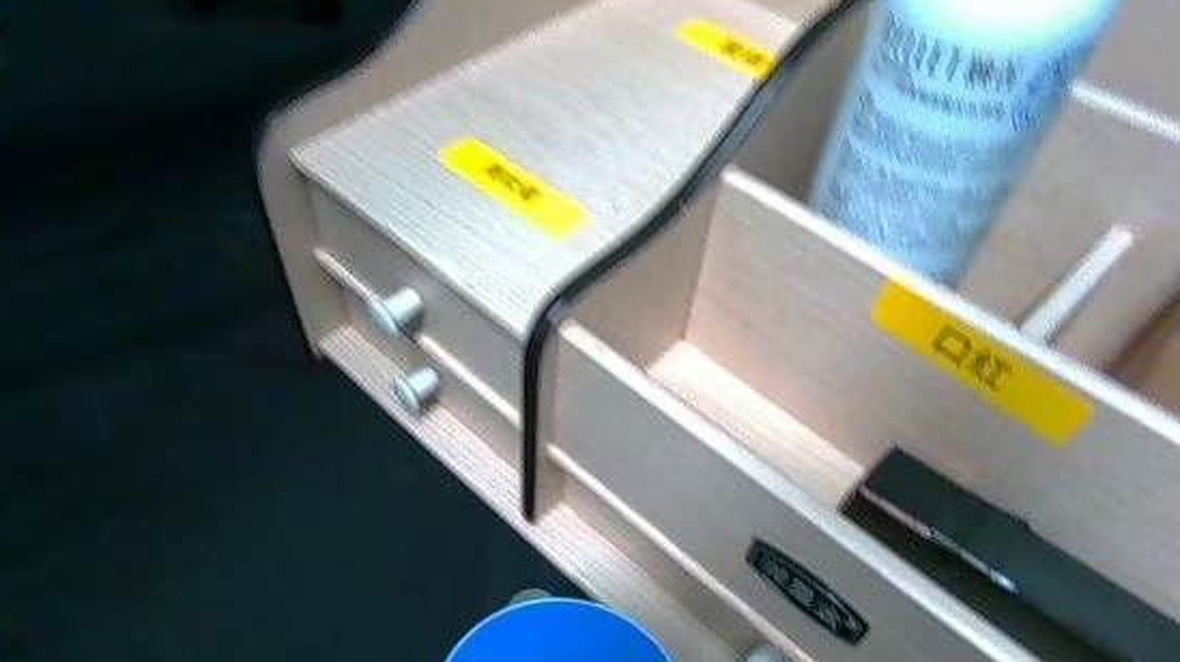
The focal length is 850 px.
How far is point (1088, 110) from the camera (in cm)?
19.4
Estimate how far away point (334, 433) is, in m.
0.291
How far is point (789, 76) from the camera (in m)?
0.205
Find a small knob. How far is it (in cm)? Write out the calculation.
Position in the image: (394, 312)
Opposite edges: (373, 323), (422, 306)
Apparent size = √((422 - 373)² + (323 - 306)²) = 52 px
True size ≈ 1.5 cm
Distance from the camera = focal length · true size / apparent size = 850 · 1.5 / 52 = 24.5 cm
